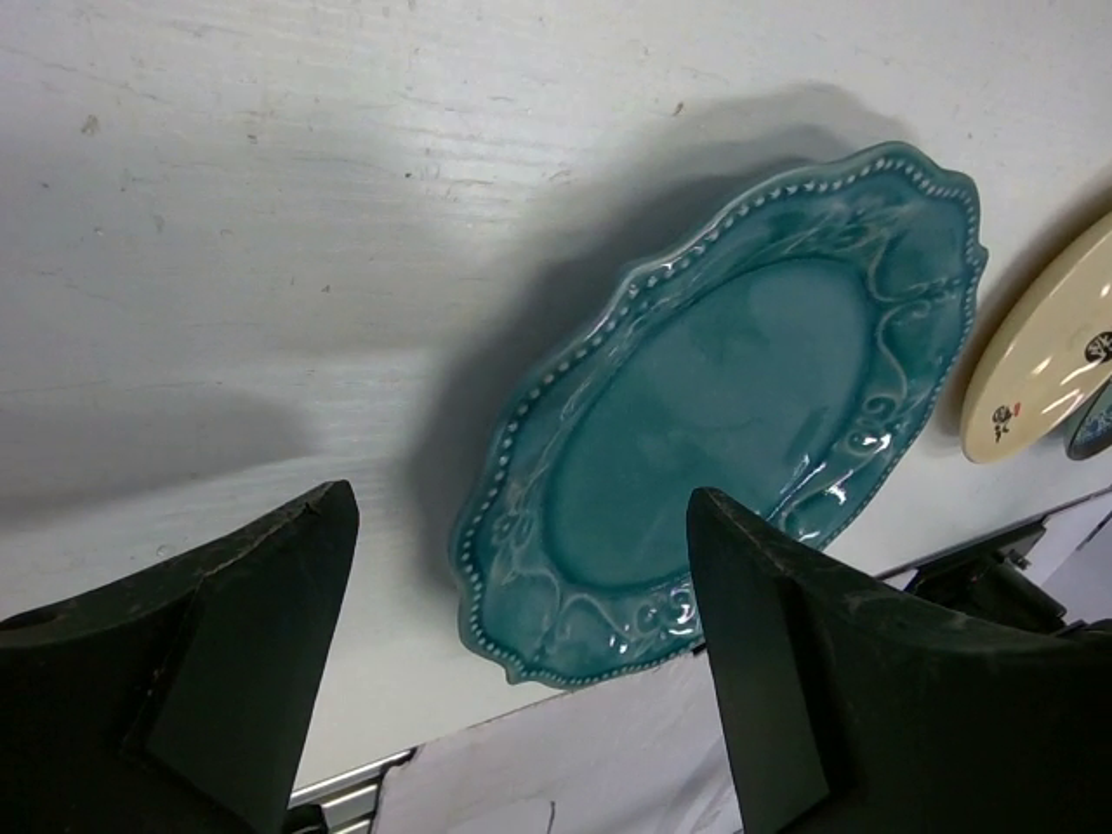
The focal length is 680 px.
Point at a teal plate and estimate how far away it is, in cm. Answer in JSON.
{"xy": [767, 364], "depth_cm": 22.1}
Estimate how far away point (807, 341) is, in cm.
22.5
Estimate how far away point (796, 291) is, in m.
0.205
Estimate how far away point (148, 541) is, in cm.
15.3
